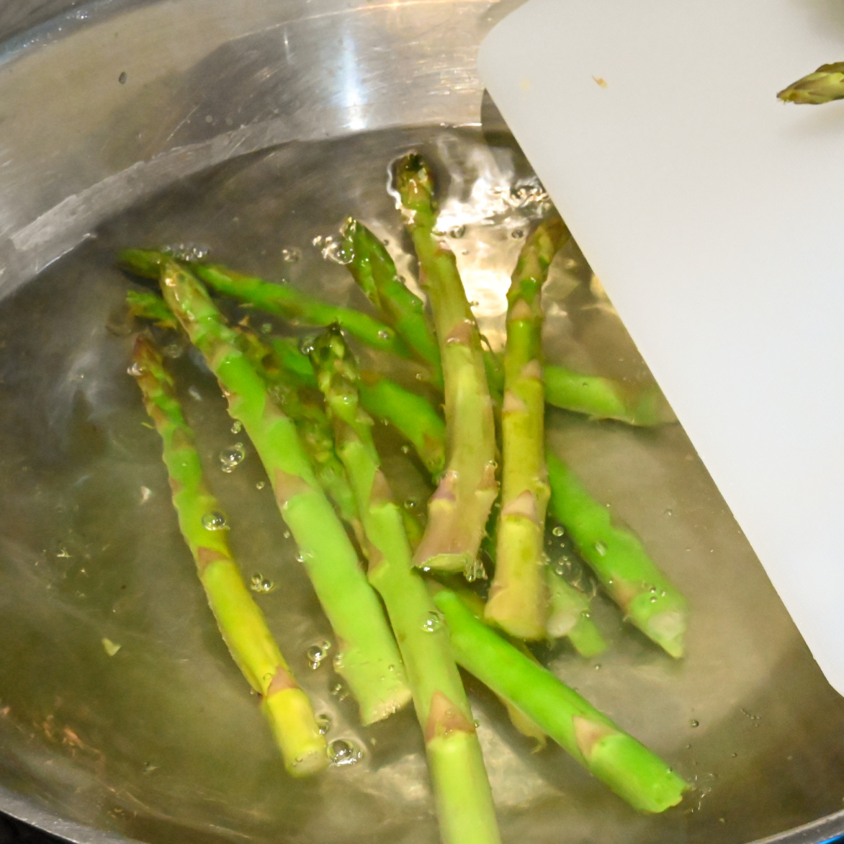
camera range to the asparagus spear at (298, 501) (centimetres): 40.9
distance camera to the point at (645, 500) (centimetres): 43.4
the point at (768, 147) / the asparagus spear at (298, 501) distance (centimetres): 14.8
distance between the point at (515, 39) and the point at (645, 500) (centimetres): 13.8
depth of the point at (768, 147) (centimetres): 41.3
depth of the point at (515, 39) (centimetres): 47.1
